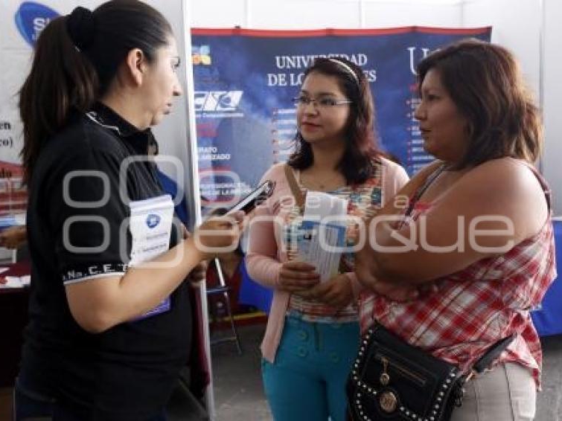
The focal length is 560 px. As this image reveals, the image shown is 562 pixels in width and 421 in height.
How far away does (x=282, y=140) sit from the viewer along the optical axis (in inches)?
160

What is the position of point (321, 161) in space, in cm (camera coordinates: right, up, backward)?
(12, 14, -163)

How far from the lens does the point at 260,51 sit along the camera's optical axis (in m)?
4.01

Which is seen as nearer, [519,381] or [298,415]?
[519,381]

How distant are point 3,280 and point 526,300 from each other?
2.17 metres

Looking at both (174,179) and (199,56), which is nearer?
(174,179)

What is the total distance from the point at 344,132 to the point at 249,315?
9.93ft

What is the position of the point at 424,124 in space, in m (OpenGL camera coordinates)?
(0.29, 0.17, -1.15)

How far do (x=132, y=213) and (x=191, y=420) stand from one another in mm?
2171

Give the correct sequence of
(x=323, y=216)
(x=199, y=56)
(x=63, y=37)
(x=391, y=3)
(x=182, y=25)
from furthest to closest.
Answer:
(x=391, y=3), (x=199, y=56), (x=182, y=25), (x=323, y=216), (x=63, y=37)

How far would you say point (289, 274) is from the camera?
1435 mm

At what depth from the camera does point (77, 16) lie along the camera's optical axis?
97cm

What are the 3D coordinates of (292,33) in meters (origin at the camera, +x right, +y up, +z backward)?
(0.09, 1.29, -4.10)

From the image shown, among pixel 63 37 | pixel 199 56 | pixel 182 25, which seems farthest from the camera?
pixel 199 56

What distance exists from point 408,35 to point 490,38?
3.00ft

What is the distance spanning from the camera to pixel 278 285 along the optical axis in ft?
4.89

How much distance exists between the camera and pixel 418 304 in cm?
110

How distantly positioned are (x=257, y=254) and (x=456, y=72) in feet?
2.62

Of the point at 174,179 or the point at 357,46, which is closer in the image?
the point at 174,179

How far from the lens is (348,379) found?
1187 millimetres

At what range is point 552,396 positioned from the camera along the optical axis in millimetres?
2979

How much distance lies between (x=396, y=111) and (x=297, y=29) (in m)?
0.99

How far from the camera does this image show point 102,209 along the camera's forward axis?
2.87ft
